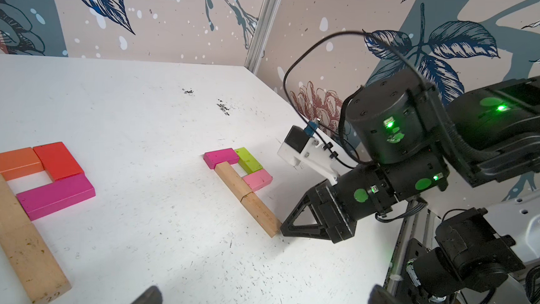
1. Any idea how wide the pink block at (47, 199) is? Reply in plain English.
The real width of the pink block at (47, 199) is roughly 3.1 centimeters.
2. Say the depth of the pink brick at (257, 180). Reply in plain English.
The pink brick at (257, 180) lies at roughly 38.7 centimeters from the camera.
